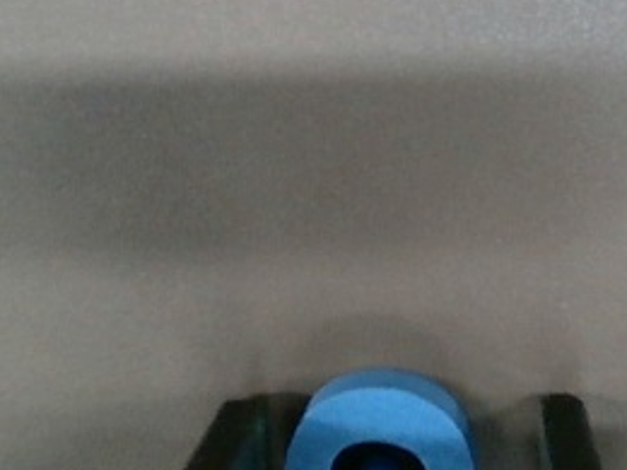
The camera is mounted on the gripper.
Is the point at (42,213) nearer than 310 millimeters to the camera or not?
yes
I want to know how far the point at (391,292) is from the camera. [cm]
Roughly 15.5 centimeters.
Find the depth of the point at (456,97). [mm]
Approximately 146 millimeters.
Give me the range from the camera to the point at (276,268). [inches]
Roughly 6.2 inches from the viewpoint.
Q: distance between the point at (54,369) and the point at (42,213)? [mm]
Close to 27 millimeters.
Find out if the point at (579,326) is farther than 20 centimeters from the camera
no
